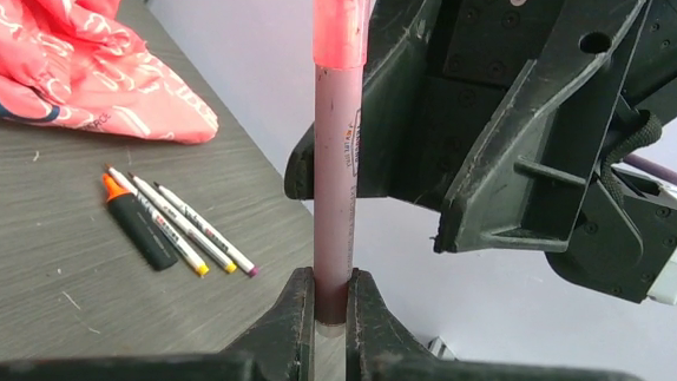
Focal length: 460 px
Relative to the gripper, the white pen seen at column 181, row 204 is on the left.
Along the gripper's pointing direction, the white pen seen at column 181, row 204 lies ahead of the fingertips by 23 cm.
